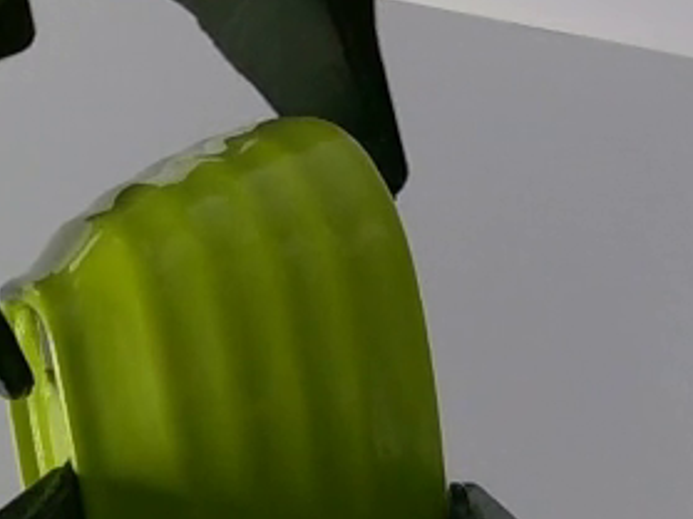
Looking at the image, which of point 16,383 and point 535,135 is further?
point 535,135

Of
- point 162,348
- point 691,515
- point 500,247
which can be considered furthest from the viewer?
point 500,247

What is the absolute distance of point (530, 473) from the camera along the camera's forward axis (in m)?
0.618

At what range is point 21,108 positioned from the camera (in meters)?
0.695

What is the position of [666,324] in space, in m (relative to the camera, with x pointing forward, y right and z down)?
(0.658, 0.214, 0.044)

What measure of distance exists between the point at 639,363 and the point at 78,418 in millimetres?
565

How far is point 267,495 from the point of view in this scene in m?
0.130

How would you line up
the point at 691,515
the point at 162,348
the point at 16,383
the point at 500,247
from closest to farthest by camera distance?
the point at 162,348
the point at 16,383
the point at 691,515
the point at 500,247

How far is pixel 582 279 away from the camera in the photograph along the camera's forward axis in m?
0.672

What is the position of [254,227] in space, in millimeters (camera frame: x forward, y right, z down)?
(138, -13, -4)

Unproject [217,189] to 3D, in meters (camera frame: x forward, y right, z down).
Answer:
(0.143, -0.019, -0.010)

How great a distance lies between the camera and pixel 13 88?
70.0cm

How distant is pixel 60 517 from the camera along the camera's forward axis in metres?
0.122

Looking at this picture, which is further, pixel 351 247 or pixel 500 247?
pixel 500 247

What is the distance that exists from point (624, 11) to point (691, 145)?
10.6 centimetres

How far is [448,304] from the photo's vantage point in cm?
66.6

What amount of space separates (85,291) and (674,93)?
0.663m

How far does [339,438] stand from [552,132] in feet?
2.014

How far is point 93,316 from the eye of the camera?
0.445 ft

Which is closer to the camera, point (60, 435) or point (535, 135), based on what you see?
point (60, 435)

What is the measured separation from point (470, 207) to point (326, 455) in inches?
22.56

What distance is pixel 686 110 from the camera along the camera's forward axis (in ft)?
2.373

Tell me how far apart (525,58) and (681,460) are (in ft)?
1.026
